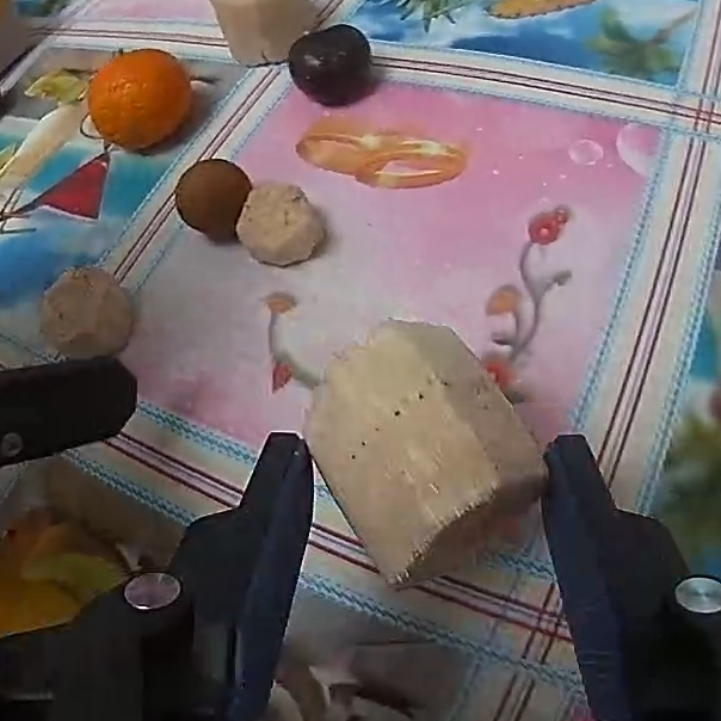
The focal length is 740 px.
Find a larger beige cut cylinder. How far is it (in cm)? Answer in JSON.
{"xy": [419, 453], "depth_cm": 10.3}
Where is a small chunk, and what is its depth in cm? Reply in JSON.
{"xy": [87, 309], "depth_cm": 17.5}
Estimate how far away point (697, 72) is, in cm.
21.9
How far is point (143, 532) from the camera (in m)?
0.152
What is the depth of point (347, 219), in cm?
20.1
